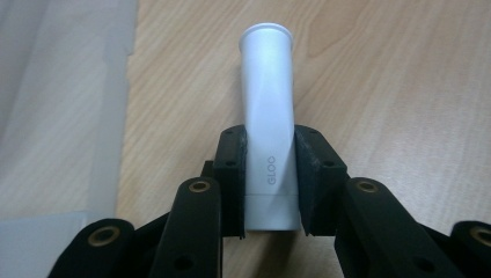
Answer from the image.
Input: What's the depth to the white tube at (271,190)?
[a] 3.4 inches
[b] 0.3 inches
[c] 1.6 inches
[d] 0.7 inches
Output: a
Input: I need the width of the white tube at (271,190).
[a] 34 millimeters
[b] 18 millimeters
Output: b
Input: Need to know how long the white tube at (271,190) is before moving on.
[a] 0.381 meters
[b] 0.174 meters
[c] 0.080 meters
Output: c
